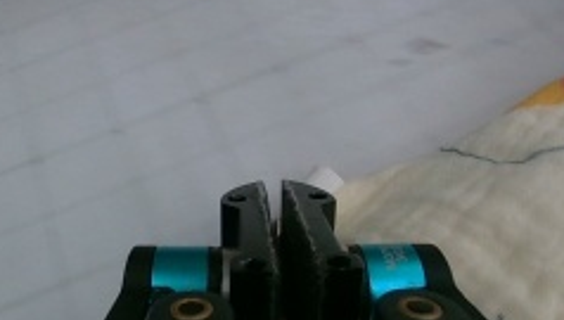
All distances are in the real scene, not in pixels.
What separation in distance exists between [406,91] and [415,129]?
13 mm

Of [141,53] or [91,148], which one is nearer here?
[91,148]

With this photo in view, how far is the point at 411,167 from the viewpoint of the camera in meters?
0.13

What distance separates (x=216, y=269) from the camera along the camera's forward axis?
82mm

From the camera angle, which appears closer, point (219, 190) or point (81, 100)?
point (219, 190)

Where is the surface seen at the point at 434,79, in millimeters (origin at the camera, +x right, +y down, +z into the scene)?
(40, -21, 146)

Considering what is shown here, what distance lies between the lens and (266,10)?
6.57 inches

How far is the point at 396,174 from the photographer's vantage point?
0.419 ft

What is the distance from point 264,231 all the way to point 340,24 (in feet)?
0.31

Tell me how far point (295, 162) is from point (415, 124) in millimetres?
33

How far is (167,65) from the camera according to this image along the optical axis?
15.5cm

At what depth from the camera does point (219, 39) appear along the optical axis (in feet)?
0.53

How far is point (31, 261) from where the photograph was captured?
4.62 inches

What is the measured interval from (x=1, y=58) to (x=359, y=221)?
0.13 meters

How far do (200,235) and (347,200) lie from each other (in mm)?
35

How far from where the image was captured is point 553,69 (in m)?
0.15

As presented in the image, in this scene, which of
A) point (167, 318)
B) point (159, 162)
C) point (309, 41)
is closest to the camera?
point (167, 318)

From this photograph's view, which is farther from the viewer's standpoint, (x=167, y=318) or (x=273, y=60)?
(x=273, y=60)

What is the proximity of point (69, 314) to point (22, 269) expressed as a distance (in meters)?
0.02

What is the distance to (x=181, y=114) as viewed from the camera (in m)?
0.14

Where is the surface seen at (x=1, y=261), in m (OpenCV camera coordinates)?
(-0.069, 0.025, 0.118)

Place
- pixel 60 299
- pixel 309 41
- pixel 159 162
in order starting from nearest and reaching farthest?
1. pixel 60 299
2. pixel 159 162
3. pixel 309 41

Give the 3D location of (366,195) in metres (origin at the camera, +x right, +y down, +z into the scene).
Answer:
(0.019, 0.008, 0.119)
